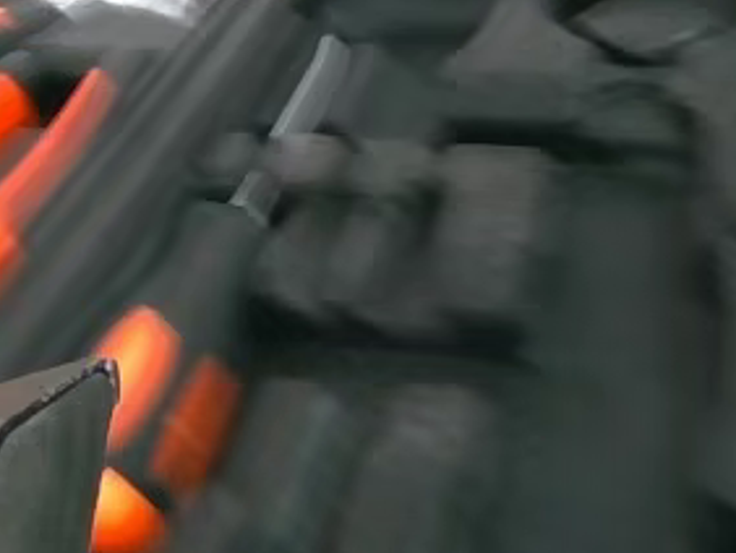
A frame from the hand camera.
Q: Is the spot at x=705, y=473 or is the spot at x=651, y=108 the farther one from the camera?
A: spot at x=651, y=108
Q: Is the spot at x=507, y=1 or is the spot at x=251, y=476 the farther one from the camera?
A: spot at x=507, y=1
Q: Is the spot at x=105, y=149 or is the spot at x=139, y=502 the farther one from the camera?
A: spot at x=105, y=149
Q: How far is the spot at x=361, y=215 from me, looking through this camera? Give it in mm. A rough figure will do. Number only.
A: 220
